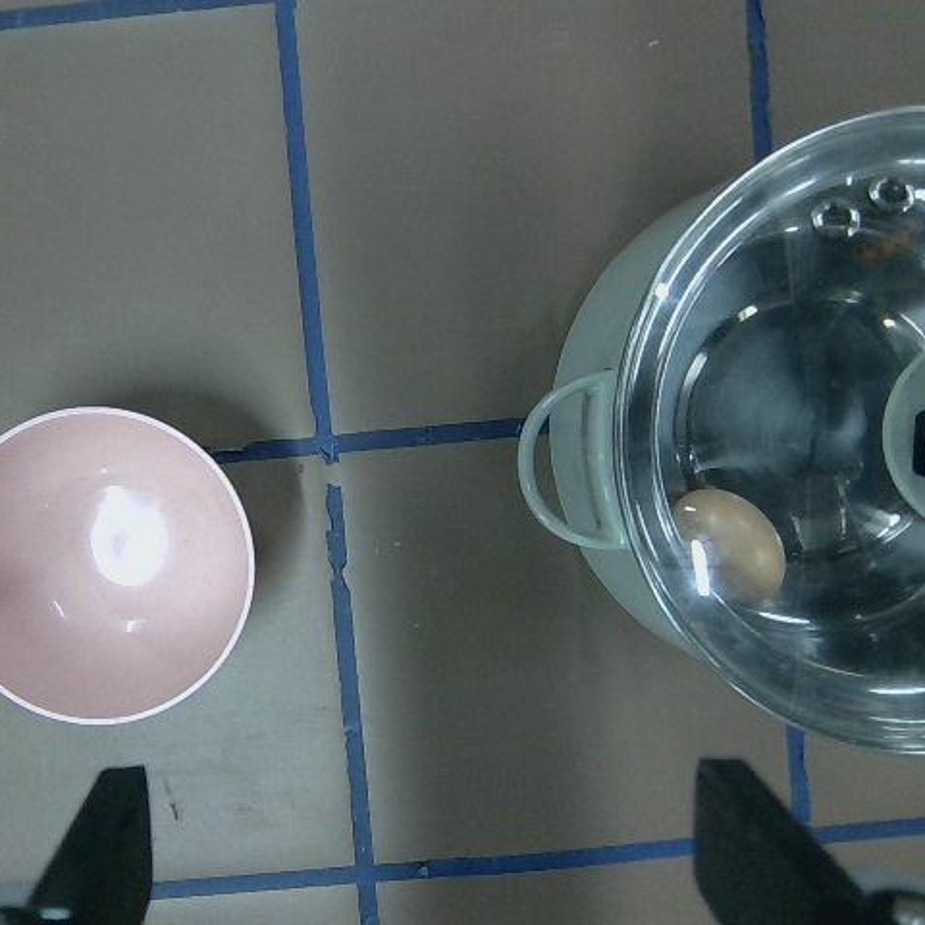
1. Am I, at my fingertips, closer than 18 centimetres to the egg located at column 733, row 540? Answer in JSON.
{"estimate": false}
